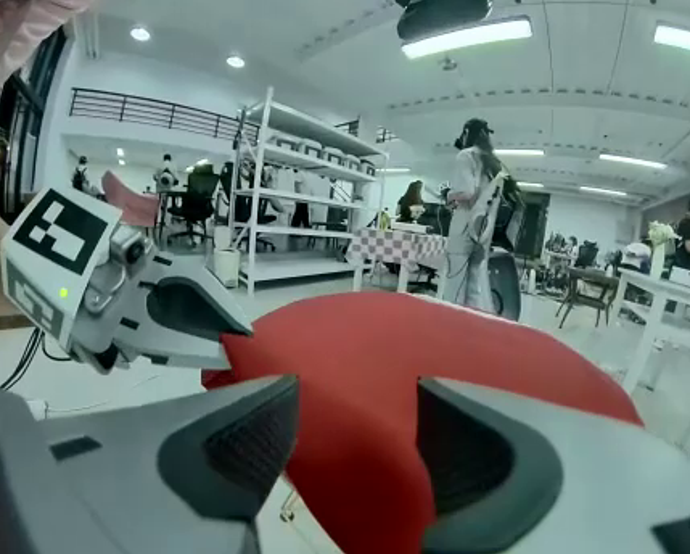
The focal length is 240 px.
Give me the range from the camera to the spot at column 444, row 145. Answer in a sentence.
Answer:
I'd say 4.72 m.
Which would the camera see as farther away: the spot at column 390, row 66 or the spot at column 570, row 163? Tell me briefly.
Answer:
The spot at column 570, row 163.
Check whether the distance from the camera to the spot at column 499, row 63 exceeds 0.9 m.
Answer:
Yes.
